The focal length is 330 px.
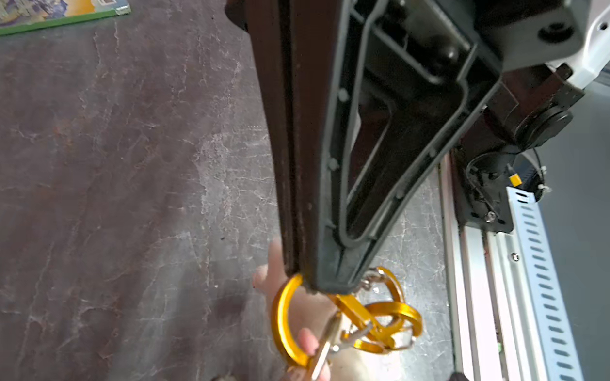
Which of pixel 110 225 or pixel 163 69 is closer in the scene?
pixel 110 225

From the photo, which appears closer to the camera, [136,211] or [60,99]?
[136,211]

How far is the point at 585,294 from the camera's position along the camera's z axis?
0.339 metres

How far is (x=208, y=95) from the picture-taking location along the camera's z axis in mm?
410

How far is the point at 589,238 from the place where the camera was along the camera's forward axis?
384 millimetres

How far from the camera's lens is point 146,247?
0.986ft

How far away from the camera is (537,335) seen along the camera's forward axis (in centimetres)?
30.5

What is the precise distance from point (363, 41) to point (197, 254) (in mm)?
268

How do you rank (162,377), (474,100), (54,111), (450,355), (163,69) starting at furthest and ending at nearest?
(163,69), (54,111), (450,355), (162,377), (474,100)

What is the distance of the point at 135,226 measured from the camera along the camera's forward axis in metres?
0.309

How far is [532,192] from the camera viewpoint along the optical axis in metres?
0.410

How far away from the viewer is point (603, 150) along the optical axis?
1.586 ft

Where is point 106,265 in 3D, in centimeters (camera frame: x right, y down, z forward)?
(-16.3, 5.9, 28.7)

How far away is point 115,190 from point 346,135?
1.012 feet

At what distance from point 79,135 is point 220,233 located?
0.561 ft

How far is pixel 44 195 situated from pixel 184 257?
0.133m

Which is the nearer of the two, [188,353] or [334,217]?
[334,217]

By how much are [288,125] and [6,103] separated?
40.0 cm

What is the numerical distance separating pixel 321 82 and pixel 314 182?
0.072ft

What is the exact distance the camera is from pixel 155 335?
26.4cm

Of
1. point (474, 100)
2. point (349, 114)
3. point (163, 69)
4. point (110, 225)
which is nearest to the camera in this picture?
point (349, 114)

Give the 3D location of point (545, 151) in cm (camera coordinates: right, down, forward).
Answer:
(35.8, -5.4, 45.5)

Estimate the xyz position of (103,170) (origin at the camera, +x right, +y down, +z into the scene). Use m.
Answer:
(-0.190, -0.017, 0.334)
